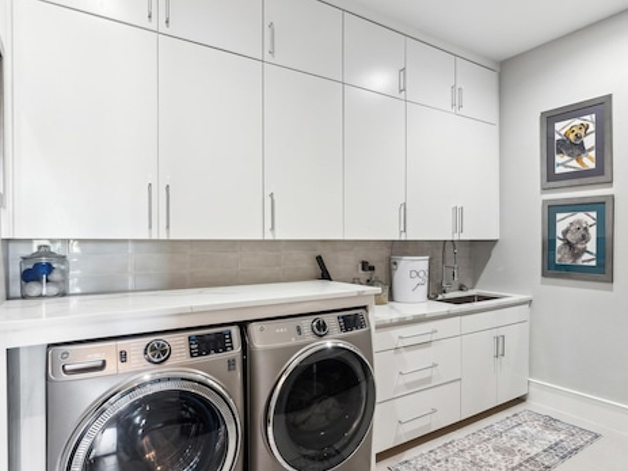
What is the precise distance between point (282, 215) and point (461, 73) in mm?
1821

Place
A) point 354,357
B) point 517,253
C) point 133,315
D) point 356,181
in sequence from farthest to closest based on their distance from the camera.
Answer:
point 517,253
point 356,181
point 354,357
point 133,315

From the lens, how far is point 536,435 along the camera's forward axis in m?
2.50

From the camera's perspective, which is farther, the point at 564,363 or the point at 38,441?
the point at 564,363

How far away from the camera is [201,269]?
7.74 ft

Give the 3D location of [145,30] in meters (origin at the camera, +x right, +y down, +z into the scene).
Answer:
(-0.72, -0.89, 1.94)

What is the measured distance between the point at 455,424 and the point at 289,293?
1626 millimetres

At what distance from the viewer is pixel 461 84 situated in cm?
301

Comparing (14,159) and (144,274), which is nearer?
(14,159)

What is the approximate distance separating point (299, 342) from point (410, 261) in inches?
48.6

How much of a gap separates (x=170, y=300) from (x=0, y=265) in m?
0.65

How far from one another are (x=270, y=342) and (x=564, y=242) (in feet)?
7.37

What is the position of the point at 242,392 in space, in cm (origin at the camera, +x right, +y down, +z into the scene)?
(-28, 64, 173)

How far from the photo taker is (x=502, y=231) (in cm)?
324

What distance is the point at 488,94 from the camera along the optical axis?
3199 millimetres

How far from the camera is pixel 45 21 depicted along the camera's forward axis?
5.78ft

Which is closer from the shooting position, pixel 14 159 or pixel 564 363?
pixel 14 159

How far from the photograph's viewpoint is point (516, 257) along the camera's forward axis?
10.3ft

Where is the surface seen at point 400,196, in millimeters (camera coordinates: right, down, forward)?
(577, -257, 2707)

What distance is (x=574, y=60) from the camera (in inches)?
108

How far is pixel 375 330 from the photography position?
223 cm

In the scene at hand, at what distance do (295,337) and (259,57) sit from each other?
1412 millimetres

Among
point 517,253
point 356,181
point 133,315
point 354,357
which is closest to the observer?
point 133,315
